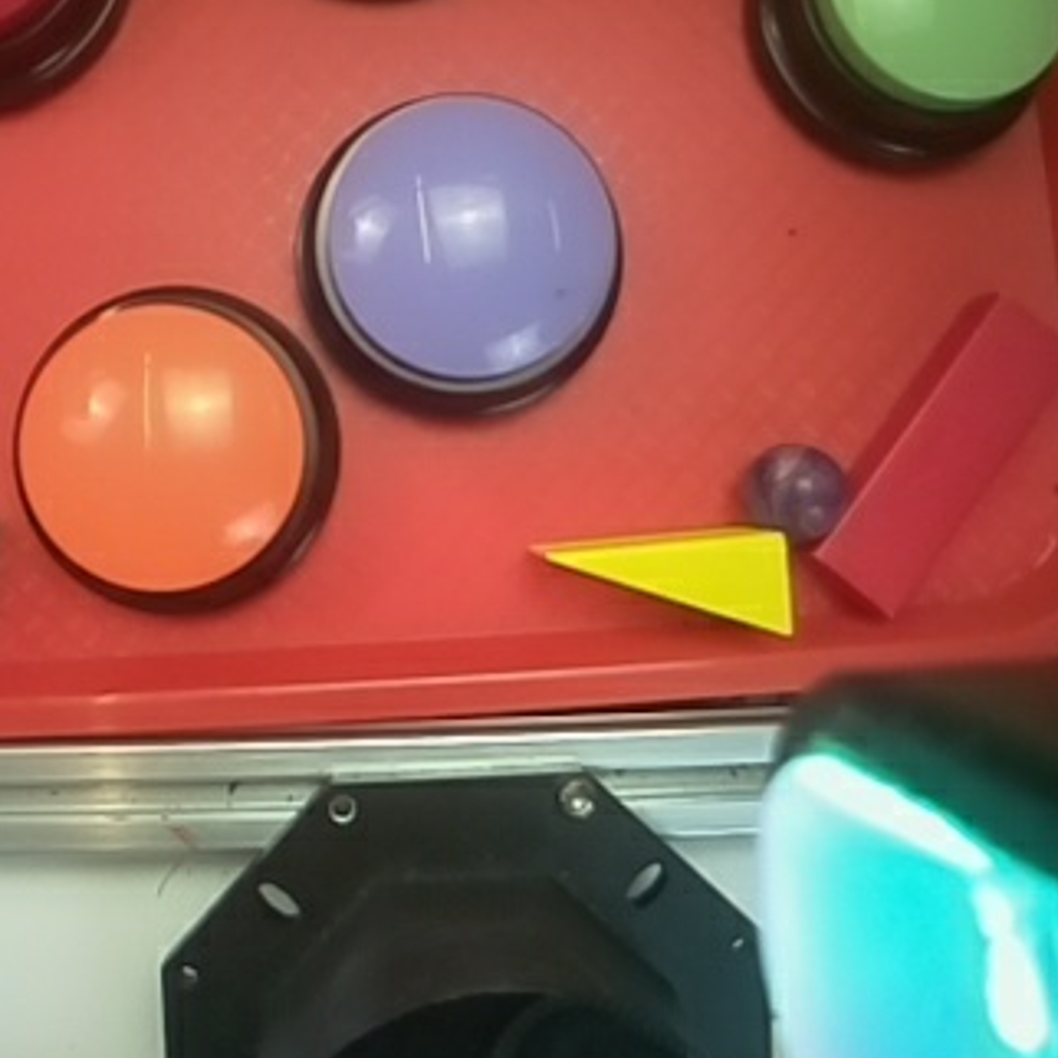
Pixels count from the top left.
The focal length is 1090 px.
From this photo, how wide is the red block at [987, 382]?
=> Approximately 3.2 cm.
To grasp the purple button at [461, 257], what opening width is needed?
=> Probably around 8.0 cm.
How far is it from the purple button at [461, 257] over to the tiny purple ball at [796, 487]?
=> I'd say 10.5 cm.
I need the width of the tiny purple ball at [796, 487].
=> It measures about 2.6 cm.
